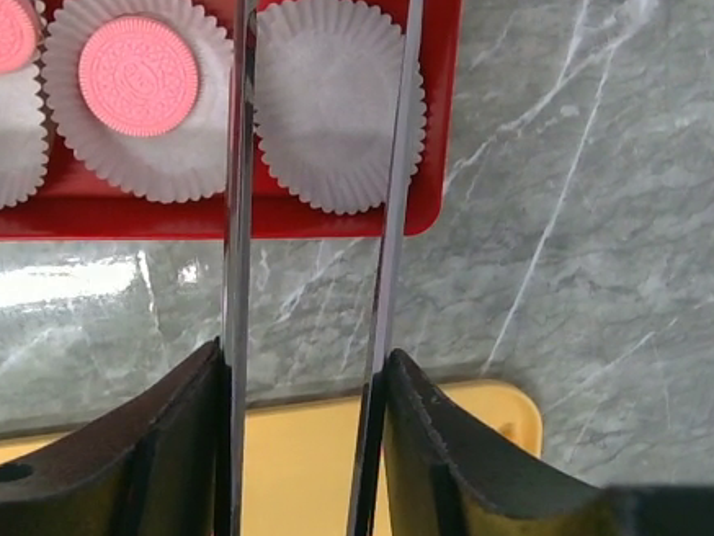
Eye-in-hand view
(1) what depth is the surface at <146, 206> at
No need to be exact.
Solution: Its depth is about 10 inches.
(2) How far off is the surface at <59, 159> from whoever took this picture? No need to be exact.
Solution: The camera is 10 inches from the surface at <59, 159>.
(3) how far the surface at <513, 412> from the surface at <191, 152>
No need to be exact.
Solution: Approximately 8 inches.
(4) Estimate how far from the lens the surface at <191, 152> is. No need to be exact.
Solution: Maybe 10 inches.
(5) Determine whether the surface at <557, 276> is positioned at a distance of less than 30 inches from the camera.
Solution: yes
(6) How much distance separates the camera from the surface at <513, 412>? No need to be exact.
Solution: Approximately 14 inches.
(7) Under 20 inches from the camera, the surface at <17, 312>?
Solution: yes
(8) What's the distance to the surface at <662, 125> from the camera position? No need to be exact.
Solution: The camera is 12 inches from the surface at <662, 125>.
